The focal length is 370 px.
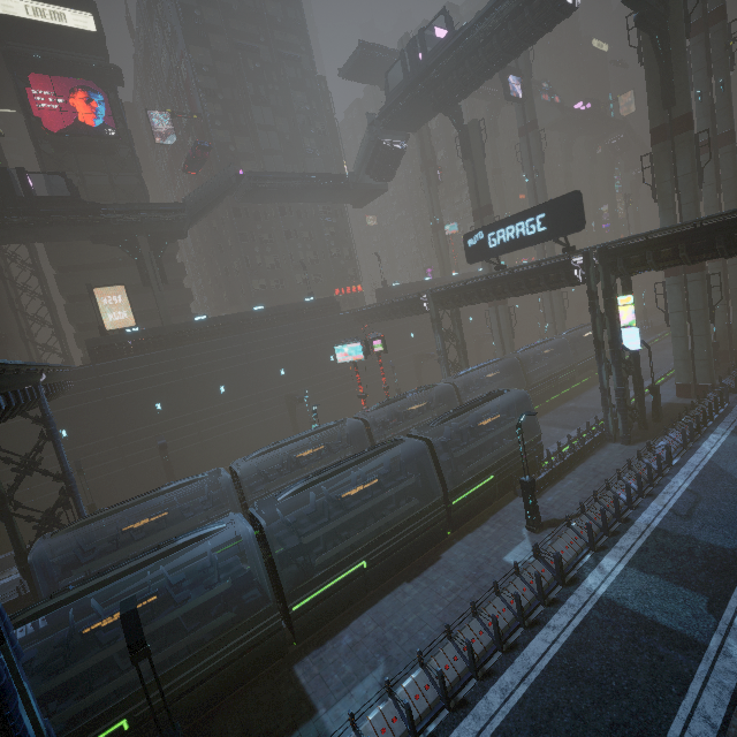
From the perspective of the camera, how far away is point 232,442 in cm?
3566

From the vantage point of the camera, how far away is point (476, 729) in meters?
9.65

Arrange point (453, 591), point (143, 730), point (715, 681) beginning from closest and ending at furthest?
point (715, 681) → point (143, 730) → point (453, 591)

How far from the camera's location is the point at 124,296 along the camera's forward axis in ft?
130

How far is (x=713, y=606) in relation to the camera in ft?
37.8

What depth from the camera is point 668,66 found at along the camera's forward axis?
23422 millimetres

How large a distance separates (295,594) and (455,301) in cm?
2401

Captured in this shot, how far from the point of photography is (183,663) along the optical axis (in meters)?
11.2

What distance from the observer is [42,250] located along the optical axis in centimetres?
6956

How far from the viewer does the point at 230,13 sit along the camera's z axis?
4656 centimetres

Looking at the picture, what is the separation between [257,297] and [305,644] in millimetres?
39562

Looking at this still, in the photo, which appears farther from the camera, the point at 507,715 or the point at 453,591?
the point at 453,591

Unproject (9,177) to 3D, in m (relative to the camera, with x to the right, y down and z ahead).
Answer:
(-26.57, -14.12, 27.30)

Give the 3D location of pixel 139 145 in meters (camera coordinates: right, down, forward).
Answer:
(-46.02, -44.86, 74.19)

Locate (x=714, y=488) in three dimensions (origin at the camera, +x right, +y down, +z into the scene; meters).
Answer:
(15.86, 5.52, 16.89)

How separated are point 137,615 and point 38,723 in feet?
9.00

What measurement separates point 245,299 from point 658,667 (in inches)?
1892

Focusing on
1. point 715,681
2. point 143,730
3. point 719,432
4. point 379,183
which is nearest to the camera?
point 715,681

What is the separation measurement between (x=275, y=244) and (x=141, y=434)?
97.3 feet

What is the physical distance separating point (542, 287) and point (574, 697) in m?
20.9

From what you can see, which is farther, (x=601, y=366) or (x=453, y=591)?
(x=601, y=366)

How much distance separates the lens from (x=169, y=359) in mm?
32719

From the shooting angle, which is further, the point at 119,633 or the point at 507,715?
the point at 119,633
